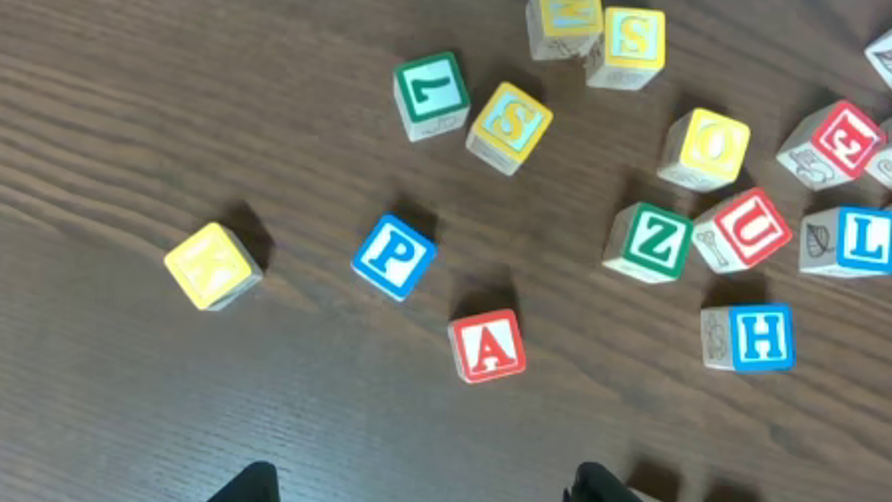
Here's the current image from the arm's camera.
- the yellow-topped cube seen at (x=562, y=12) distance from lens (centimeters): 31.6
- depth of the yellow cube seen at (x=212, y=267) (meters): 0.298
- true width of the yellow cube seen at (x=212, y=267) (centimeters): 3.4
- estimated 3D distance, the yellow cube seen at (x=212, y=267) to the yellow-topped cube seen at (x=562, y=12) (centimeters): 20.8
